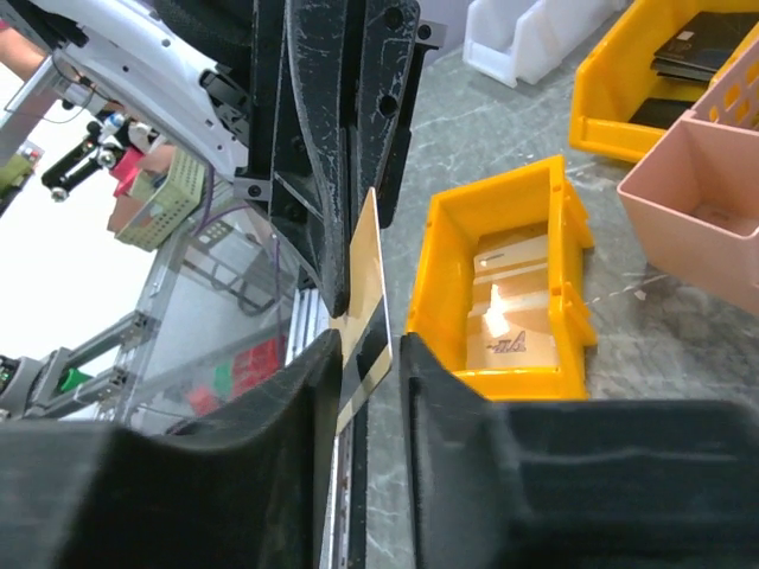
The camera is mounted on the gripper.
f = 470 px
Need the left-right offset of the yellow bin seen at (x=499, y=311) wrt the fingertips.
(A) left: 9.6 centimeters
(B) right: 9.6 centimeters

B

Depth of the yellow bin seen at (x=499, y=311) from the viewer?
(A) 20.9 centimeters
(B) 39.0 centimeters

B

